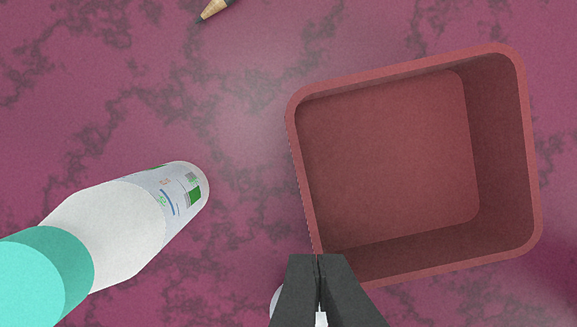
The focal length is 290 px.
**Question:** Lateral shift needed to align the end effector with the bin @ 419,165 in cm? Roughly is fine. Use signs: + is right.
**Answer:** +8

**Question:** Work out how far the bottle @ 95,241 is from the camera's viewpoint. Report lengths in cm. Roughly is fine.
**Answer:** 10

**Question:** The point at 288,96 vs. the point at 237,41 — which is nearer the gripper?
**Answer:** point at 288,96

**Question:** Need the left-right offset of the bottle @ 95,241 wrt the fingertips. Report lengths in cm. Roughly is fine. Positive means right.
**Answer:** -8

**Question:** How far is the fingertip position from the point at 348,50 in cm? Roughly is fine.
**Answer:** 15

